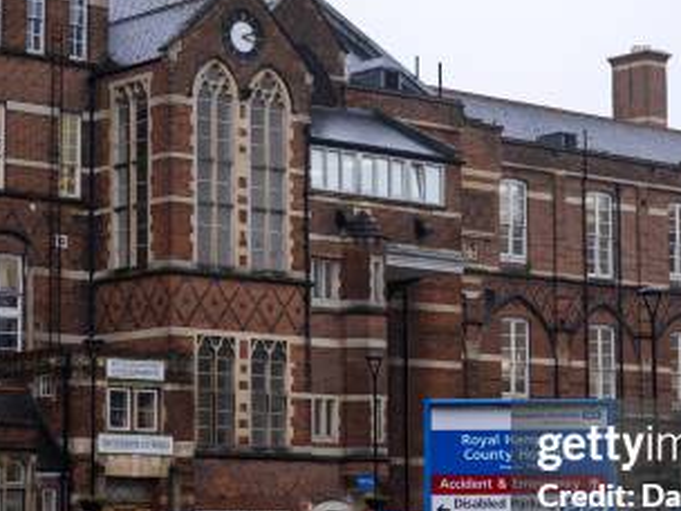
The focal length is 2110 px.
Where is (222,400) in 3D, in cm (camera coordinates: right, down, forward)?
(-332, 408, 5962)

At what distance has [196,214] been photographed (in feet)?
196

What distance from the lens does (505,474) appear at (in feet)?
87.6

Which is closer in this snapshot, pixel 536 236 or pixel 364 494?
pixel 364 494

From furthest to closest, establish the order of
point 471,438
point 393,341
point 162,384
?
1. point 393,341
2. point 162,384
3. point 471,438

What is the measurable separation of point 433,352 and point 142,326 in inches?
487

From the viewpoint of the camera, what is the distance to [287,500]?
6069 centimetres

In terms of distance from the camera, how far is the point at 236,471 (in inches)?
2341

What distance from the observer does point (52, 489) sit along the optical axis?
54.9 meters

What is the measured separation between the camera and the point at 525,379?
7690cm

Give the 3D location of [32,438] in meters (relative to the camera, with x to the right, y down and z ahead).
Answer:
(-7.91, 4.69, 54.30)

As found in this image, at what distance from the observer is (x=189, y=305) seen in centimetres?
5897

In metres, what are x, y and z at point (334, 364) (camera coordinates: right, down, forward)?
(-0.17, 3.31, 64.33)

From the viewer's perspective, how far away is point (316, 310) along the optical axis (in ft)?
210

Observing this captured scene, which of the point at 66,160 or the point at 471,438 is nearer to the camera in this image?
the point at 471,438

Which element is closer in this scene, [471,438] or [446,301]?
[471,438]

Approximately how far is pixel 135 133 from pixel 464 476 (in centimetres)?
3513

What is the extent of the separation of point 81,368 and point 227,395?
5.64 metres

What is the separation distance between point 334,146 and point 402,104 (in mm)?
7488

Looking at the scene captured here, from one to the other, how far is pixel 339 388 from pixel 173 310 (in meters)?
7.52

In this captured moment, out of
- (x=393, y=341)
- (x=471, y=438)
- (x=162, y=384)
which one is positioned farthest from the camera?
(x=393, y=341)

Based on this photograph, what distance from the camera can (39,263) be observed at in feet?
197

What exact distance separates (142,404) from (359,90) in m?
19.4
